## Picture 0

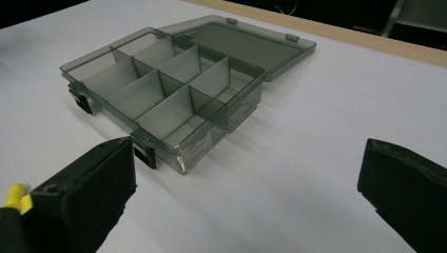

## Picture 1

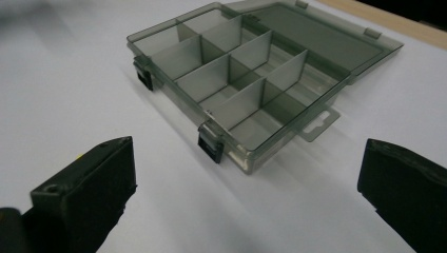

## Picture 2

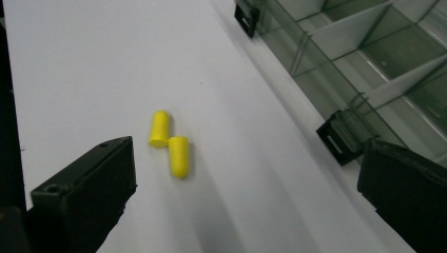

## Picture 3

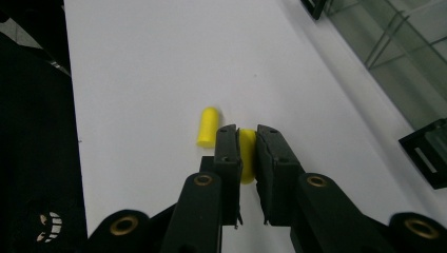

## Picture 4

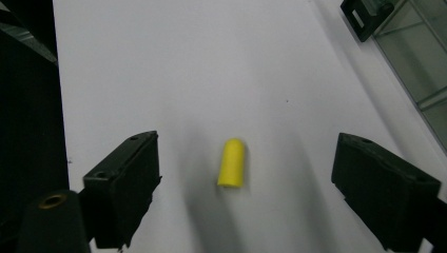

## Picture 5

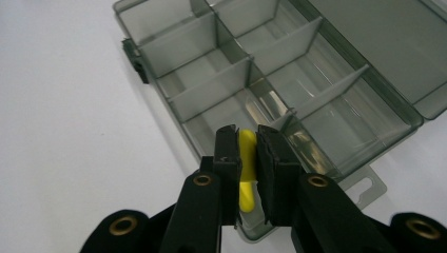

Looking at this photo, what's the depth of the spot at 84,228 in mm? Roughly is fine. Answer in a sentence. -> Measured from the camera, the spot at 84,228 is 165 millimetres away.
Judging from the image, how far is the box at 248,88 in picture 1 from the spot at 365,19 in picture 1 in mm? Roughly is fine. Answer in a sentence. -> The real-world distance between the box at 248,88 in picture 1 and the spot at 365,19 in picture 1 is approximately 269 millimetres.
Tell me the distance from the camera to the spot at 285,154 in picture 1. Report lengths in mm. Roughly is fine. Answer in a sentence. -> The camera sees the spot at 285,154 in picture 1 at a depth of 202 millimetres.
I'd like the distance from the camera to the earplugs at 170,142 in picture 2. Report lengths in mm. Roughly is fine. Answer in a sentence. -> The distance from the camera to the earplugs at 170,142 in picture 2 is 141 millimetres.
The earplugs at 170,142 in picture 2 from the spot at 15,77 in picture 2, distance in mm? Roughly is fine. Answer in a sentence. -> The actual distance between the earplugs at 170,142 in picture 2 and the spot at 15,77 in picture 2 is close to 148 millimetres.
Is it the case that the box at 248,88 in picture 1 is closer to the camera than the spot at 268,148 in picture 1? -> No.
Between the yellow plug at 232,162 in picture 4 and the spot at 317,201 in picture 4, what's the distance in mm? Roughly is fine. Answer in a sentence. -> A string stretched from the yellow plug at 232,162 in picture 4 to the spot at 317,201 in picture 4 would measure 47 millimetres.
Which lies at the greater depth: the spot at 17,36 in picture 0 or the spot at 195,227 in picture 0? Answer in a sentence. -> Ranking the spot at 17,36 in picture 0 and the spot at 195,227 in picture 0 by depth, the farther comes out as the spot at 17,36 in picture 0.
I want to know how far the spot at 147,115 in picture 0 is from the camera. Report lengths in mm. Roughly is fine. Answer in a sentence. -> The spot at 147,115 in picture 0 lies at roughly 199 millimetres from the camera.
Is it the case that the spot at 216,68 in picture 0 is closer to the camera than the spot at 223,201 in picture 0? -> No.
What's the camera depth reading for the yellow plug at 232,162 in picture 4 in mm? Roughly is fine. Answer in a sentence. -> Seen from the camera, the yellow plug at 232,162 in picture 4 lies at a depth of 112 millimetres.
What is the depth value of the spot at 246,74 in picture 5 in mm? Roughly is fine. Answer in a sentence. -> The camera is separated from the spot at 246,74 in picture 5 by 175 millimetres.
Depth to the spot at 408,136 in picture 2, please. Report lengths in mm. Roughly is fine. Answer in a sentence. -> The distance between the lens and the spot at 408,136 in picture 2 is 149 millimetres.
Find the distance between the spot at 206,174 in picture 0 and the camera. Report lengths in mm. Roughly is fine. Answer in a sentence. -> Seen from the camera, the spot at 206,174 in picture 0 lies at a depth of 202 millimetres.
